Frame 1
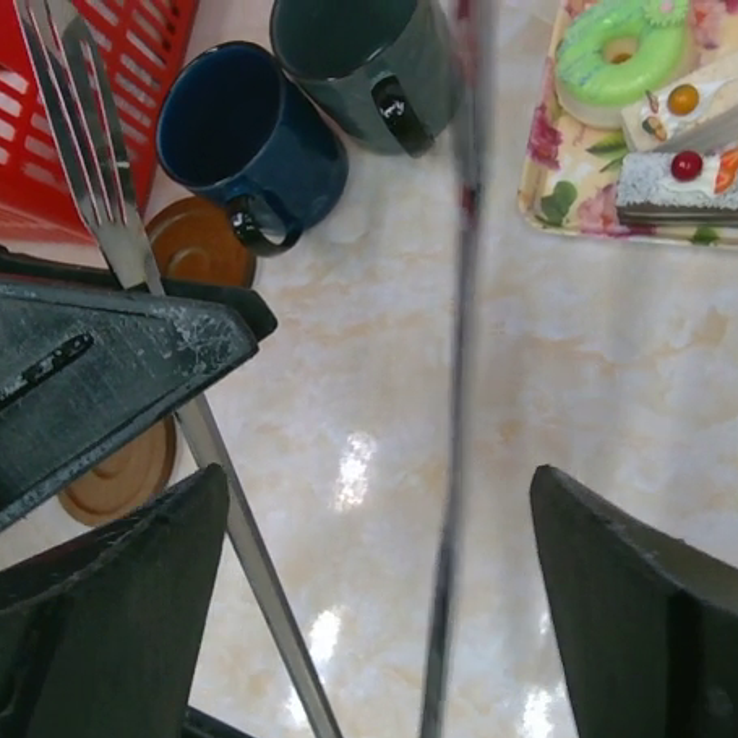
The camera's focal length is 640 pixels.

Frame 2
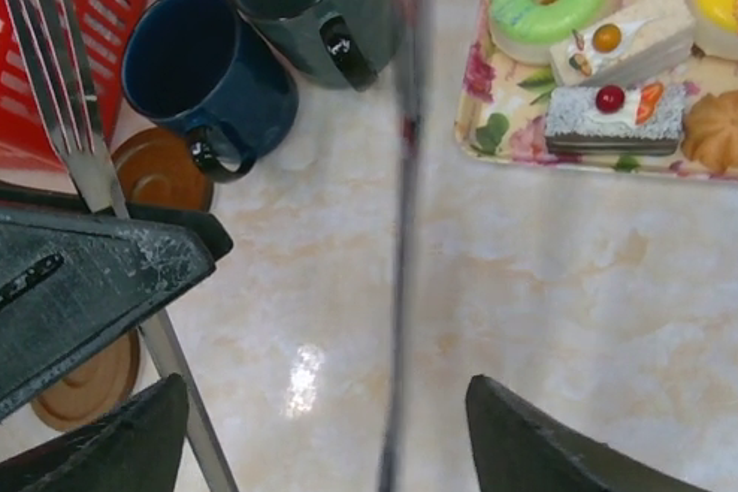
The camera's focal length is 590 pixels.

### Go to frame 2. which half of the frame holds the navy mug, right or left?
left

